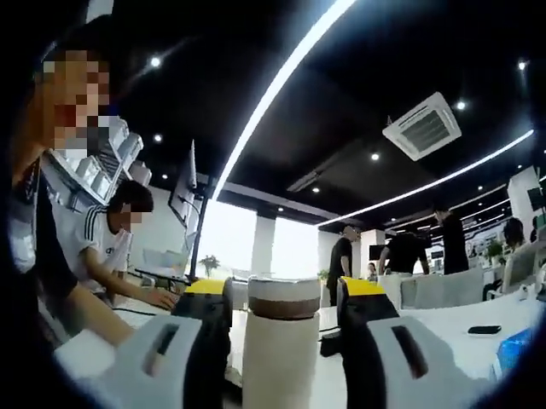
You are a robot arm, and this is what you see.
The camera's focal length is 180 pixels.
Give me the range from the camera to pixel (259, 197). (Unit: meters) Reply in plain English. Pixel (259, 197) has a depth from the camera of 4.506 meters.
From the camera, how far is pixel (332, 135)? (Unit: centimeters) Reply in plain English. Pixel (332, 135) is at a depth of 255.8 centimeters.
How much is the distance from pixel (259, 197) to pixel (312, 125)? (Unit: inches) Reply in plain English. The 3D distance between pixel (259, 197) and pixel (312, 125) comes to 98.8 inches.
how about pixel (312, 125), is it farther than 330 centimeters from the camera no
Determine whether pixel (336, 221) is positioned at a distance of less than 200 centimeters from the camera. no
